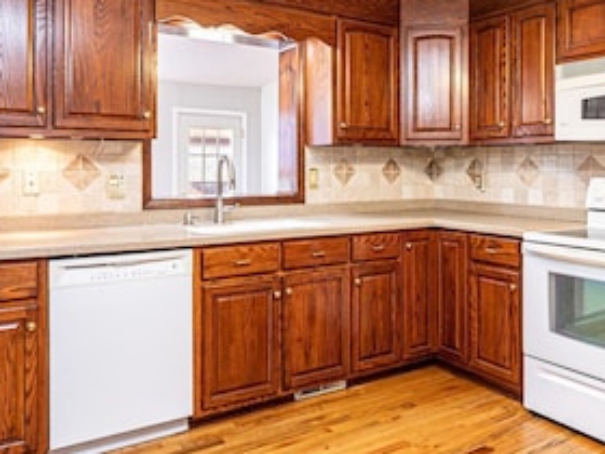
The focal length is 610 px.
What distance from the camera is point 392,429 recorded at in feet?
9.49

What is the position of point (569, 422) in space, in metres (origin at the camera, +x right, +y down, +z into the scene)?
(1.21, 0.87, 2.86)

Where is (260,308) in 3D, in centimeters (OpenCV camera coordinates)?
(-20, 38, 301)

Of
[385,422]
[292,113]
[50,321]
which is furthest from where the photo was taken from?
[292,113]

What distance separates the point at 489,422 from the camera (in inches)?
116

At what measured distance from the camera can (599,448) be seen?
8.86 feet

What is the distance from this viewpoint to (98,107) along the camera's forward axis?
2803 millimetres

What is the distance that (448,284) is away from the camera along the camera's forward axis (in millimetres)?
3512

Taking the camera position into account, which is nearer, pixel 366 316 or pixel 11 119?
pixel 11 119

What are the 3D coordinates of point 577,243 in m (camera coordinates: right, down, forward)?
(1.22, 0.06, 2.72)

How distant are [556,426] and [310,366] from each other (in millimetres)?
1185

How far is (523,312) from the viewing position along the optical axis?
120 inches

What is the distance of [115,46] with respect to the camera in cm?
282

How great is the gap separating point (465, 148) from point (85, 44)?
252cm

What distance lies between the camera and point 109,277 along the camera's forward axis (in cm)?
259

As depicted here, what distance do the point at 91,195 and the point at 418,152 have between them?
7.36 feet

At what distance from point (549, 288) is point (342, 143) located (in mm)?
1397

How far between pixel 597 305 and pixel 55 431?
7.65 ft

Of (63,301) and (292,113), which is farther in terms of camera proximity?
(292,113)

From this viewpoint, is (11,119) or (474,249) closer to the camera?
(11,119)

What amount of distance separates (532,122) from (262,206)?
159 cm

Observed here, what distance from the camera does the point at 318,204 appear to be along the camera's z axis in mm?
3841

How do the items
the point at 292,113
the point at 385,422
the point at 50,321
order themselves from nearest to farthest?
the point at 50,321 < the point at 385,422 < the point at 292,113
